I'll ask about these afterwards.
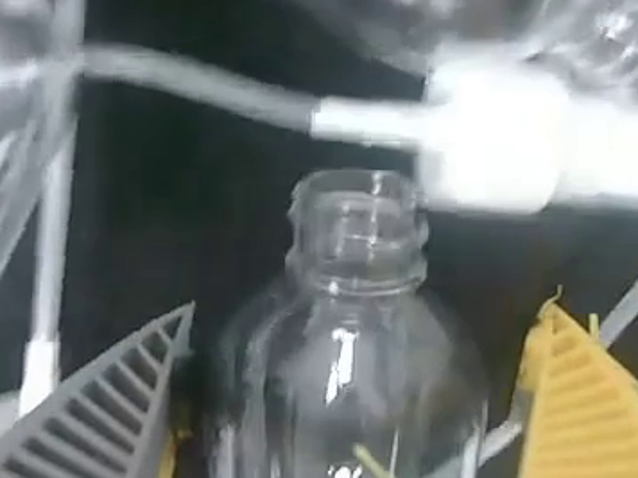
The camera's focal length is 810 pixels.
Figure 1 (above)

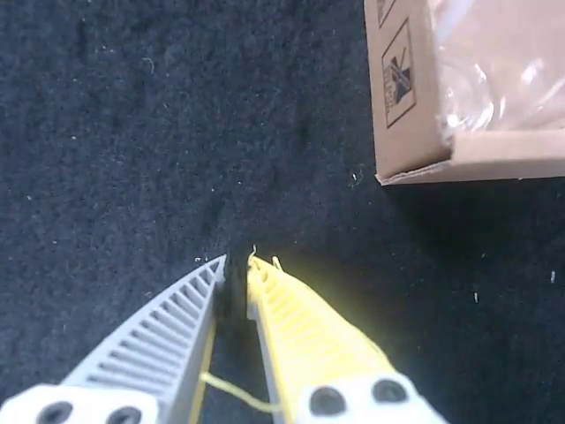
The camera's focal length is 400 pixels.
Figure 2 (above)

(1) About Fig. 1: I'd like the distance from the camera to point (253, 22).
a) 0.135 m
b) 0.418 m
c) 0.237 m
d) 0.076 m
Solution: a
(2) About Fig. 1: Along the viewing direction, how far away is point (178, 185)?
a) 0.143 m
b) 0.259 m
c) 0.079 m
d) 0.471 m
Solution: a
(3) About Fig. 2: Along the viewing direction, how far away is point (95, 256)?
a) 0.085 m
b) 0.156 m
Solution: b
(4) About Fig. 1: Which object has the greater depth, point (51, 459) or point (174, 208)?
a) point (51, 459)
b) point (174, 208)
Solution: b
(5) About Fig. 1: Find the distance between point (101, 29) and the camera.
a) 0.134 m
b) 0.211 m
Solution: a
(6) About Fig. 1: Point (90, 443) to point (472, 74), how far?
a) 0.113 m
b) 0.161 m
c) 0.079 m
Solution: c
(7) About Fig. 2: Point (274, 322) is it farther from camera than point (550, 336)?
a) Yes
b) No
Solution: b
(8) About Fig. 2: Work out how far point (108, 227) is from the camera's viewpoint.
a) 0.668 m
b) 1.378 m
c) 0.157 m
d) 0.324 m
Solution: c
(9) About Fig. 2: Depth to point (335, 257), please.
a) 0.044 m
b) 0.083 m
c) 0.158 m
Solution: c
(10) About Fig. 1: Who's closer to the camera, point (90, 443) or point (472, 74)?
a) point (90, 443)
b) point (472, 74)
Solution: a
